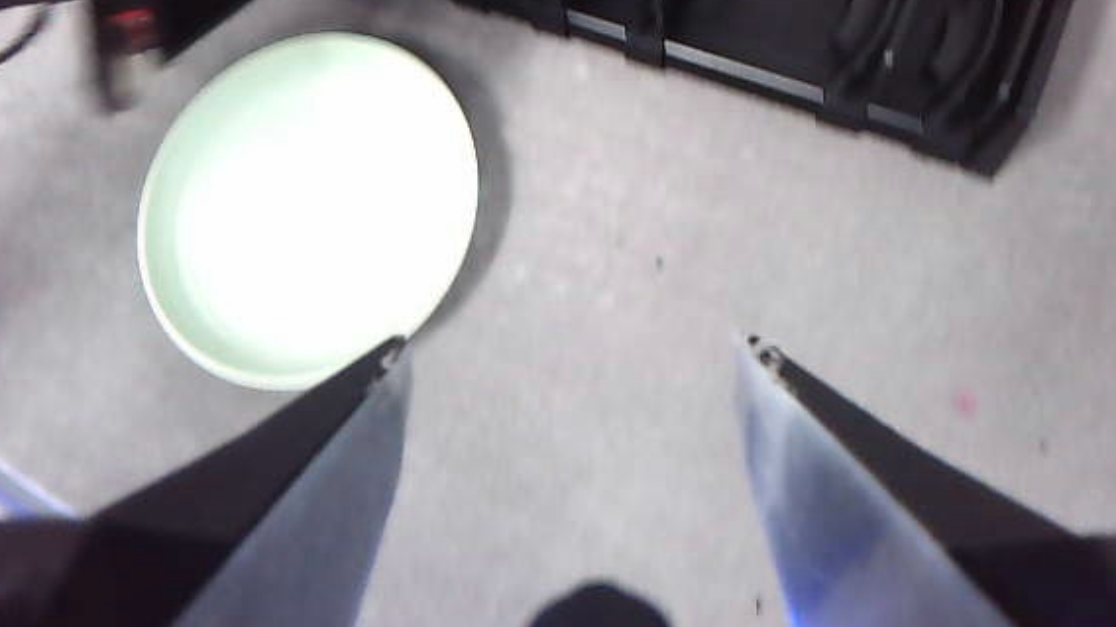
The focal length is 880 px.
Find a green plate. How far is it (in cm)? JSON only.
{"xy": [307, 205], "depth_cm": 51.9}
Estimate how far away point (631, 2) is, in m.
0.51
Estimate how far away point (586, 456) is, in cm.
44.6
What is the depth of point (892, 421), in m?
0.42
